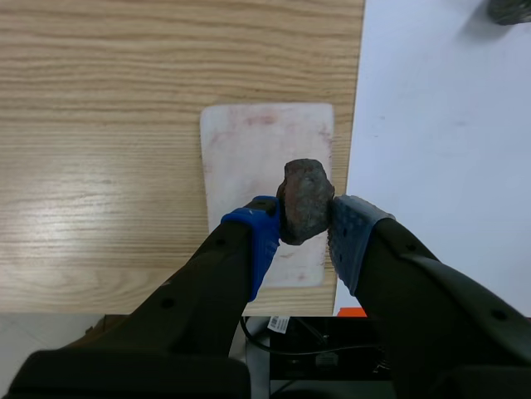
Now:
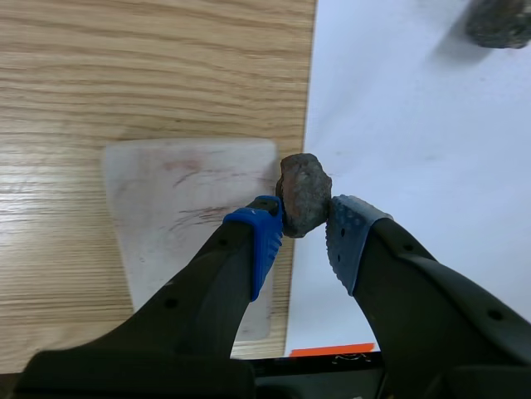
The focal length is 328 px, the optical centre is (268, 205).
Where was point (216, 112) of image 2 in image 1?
[286, 83]
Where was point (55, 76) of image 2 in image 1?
[172, 57]
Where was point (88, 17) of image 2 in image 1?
[200, 14]
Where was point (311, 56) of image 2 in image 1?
[361, 37]
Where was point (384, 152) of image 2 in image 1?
[421, 117]
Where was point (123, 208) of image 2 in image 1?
[213, 156]
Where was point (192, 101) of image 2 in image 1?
[269, 75]
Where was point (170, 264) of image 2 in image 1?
hidden
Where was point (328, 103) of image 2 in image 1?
[374, 75]
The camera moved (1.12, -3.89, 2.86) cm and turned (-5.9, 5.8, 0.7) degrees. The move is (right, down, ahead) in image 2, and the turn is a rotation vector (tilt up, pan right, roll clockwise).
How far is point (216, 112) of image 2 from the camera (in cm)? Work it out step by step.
Same point in image 1: (286, 83)
Lens distortion: small
With the camera's turn undone = (286, 83) rotated by (5.9, -5.8, -0.7) degrees = (251, 43)
Shift in y = 43 - 112 = -69 px
Pixels from centre = 43 - 205 = -162 px
Depth = (focal length · move down - pixels from centre · move ahead) / shift = (328 · (-3.89) - (-162) · 2.86) / (-69) = (-1275.92 - (-463.32)) / (-69) = -812.6 / (-69) = 11.8 cm
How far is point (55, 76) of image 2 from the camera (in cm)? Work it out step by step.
Same point in image 1: (172, 57)
Lens distortion: small
With the camera's turn undone = (172, 57) rotated by (5.9, -5.8, -0.7) degrees = (126, 9)
Shift in x = 126 - 55 = 71 px
Pixels from centre = 126 - 268 = -142 px
Depth = (focal length · move right - pixels from centre · move ahead) / shift = (328 · 1.12 - (-142) · 2.86) / 71 = (367.36 - (-406.12)) / 71 = 773.48 / 71 = 10.9 cm
